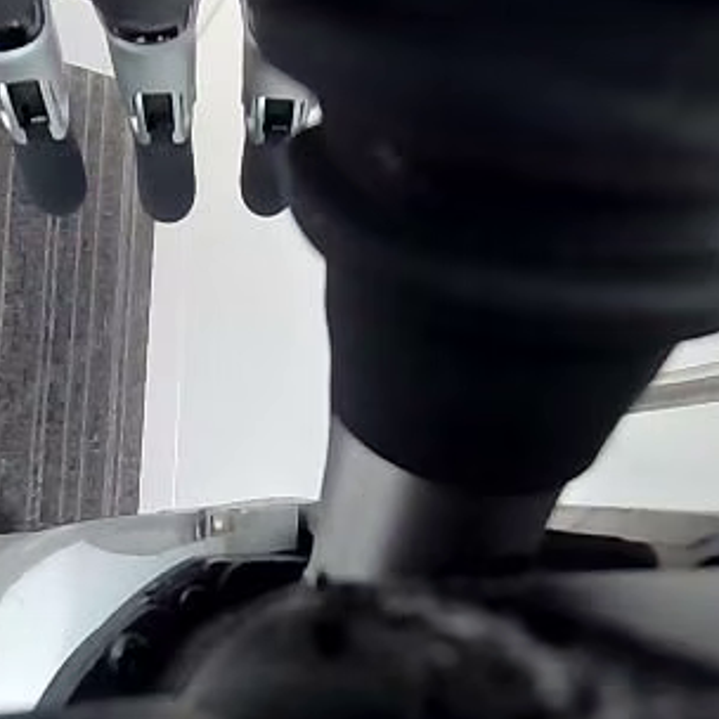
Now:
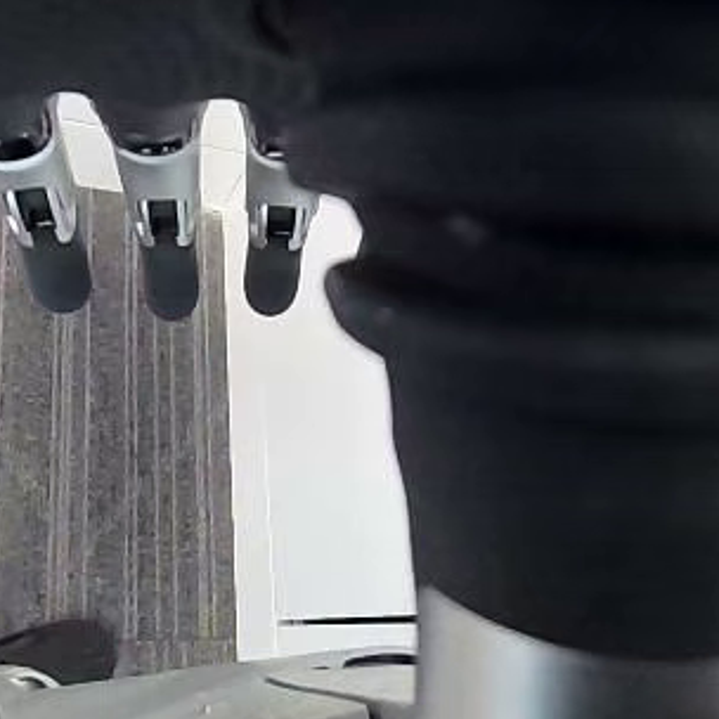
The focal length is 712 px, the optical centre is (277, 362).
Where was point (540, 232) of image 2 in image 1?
on the gripper
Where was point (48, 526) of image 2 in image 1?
out of view
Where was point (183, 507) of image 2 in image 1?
[96, 396]
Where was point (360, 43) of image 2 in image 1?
on the gripper
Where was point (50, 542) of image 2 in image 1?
out of view
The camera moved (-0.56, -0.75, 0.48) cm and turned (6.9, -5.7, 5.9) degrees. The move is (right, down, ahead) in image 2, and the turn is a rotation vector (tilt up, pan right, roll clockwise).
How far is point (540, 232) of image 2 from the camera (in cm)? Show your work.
In image 1: it moves with the camera, so can't triangulate
Depth ≈ 5.8 cm
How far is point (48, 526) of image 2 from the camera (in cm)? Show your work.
In image 1: out of view, so can't triangulate
Depth ≈ 53.9 cm
